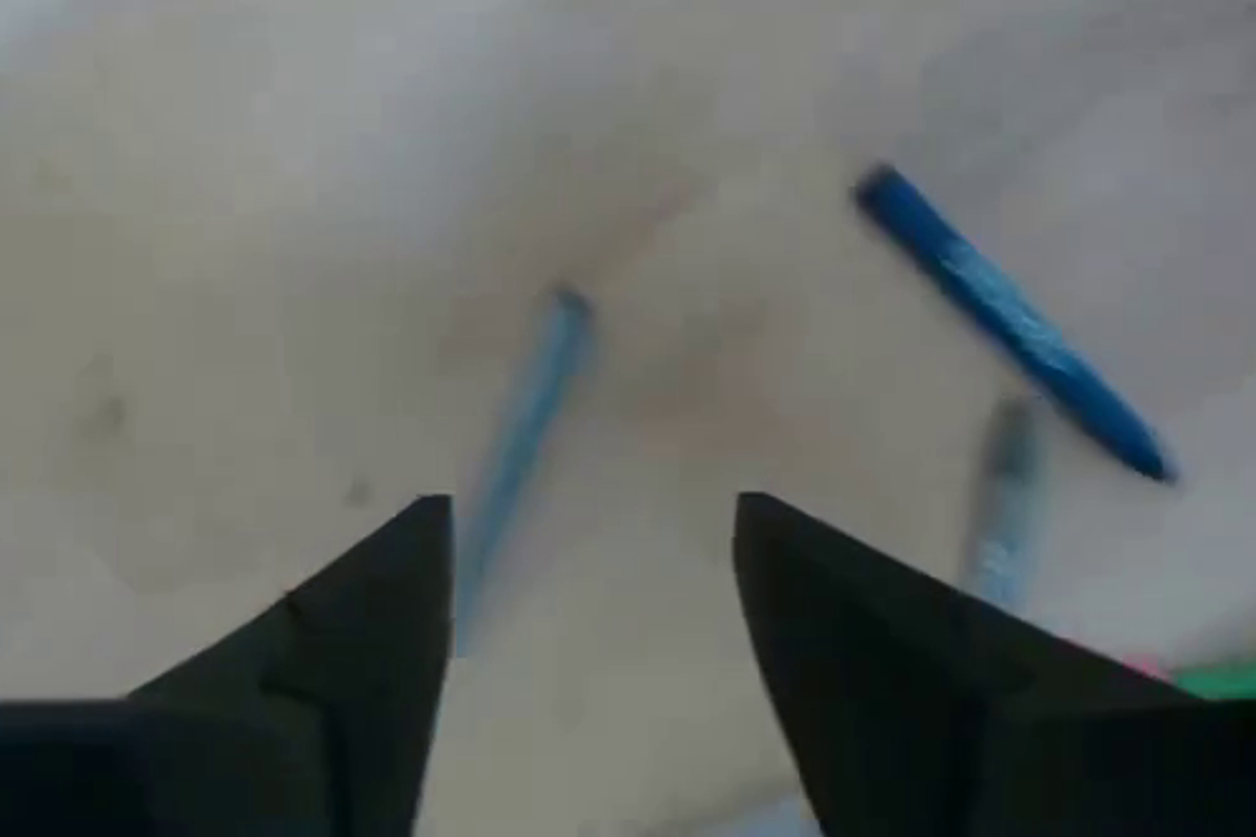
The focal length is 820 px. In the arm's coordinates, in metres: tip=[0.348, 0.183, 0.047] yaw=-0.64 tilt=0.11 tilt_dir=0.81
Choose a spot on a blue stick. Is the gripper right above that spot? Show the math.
Blue stick: at (1012, 321)
Where the gripper would land: (572, 428)
Offset right in the picture ≈ 0.082 m
Offset up in the picture ≈ 0.021 m
Picture right, in the arm's axes = (cos(yaw), sin(yaw)) = (cos(-0.64), sin(-0.64)) = (0.802, -0.597)
Picture up, in the arm's axes = (-sin(yaw), cos(yaw)) = (0.597, 0.802)
Move = offset right × picture right + offset up × picture up = 0.082 × (0.802, -0.597) + 0.021 × (0.597, 0.802) = (0.078, -0.032) m
New position = tip + move = (0.348, 0.183) + (0.078, -0.032) = (0.426, 0.151) m
Distance to move = √(0.078² + (-0.032)²) = 0.084 m
Lined up (within 0.02 m)? 0.084 ≥ 0.02, so no
